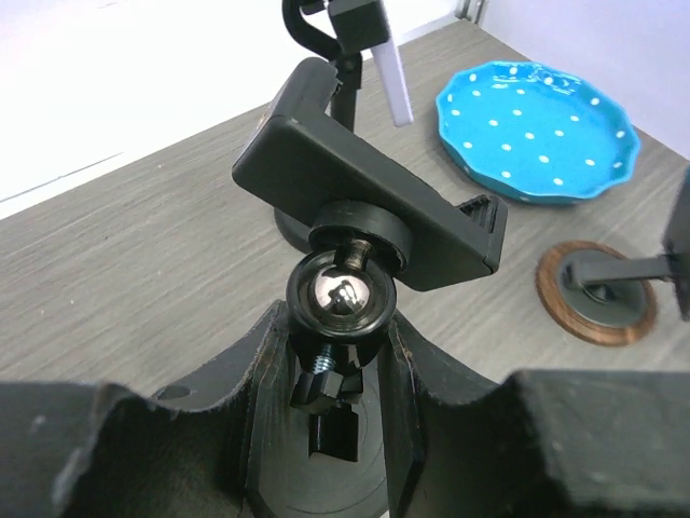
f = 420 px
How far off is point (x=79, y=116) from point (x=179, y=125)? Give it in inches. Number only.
3.5
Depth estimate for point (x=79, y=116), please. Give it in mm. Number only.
375
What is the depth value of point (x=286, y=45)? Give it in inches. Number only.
18.2
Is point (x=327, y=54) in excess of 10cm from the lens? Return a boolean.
True
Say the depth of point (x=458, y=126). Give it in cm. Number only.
42.3
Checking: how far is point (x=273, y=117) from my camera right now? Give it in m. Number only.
0.090
